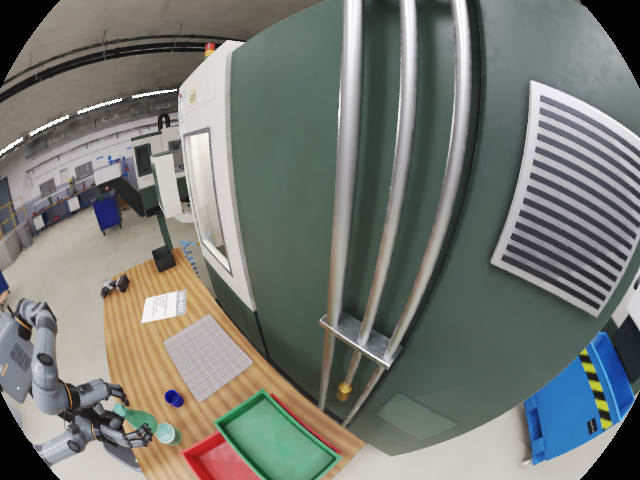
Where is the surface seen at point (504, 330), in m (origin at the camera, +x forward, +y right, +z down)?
(0.253, 0.326, 0.160)

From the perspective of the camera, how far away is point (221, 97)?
1.963 feet

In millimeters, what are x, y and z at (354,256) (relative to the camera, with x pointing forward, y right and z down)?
(475, 78, 37)

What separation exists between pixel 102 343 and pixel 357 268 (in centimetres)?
274.2

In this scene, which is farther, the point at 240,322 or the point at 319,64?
the point at 240,322

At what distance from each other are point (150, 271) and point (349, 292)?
148.0cm

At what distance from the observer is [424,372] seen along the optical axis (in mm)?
412

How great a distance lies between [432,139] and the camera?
273 mm

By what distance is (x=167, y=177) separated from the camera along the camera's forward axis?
1.294m

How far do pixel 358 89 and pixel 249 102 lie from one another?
0.444 metres

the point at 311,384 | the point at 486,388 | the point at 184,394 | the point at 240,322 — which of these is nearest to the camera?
the point at 486,388

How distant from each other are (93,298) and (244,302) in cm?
282.5

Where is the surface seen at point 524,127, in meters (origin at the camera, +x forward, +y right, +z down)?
(0.155, 0.263, -0.145)

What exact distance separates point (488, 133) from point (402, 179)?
5.74 inches

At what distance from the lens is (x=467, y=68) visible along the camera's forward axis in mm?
142

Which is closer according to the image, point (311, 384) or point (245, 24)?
point (311, 384)

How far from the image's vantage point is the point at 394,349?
37.9cm

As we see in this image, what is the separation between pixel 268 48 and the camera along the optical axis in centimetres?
40.2

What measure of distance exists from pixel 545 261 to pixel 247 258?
977 mm

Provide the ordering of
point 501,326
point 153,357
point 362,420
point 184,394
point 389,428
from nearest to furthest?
point 501,326, point 184,394, point 389,428, point 153,357, point 362,420

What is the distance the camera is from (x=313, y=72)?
1.176 ft

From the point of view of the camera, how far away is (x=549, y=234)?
165mm

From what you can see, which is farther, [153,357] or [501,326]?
[153,357]
